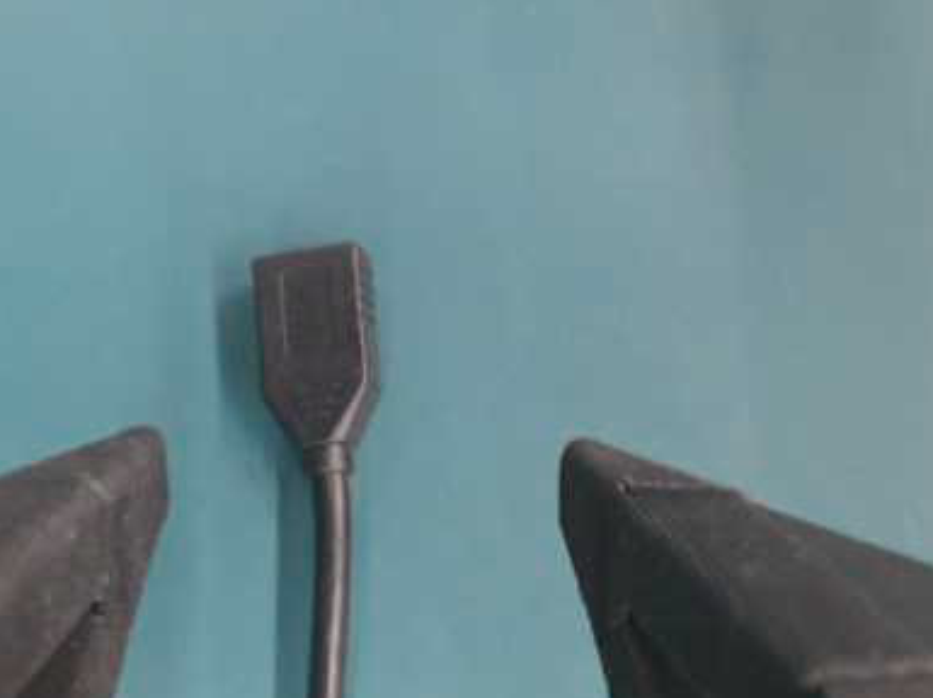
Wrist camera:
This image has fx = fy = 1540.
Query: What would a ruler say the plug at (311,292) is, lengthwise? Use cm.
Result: It comes to about 3.4 cm.
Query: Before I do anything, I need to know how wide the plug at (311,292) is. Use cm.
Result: I'd estimate 1.7 cm.
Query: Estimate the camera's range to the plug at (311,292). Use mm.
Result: Roughly 234 mm from the viewpoint.
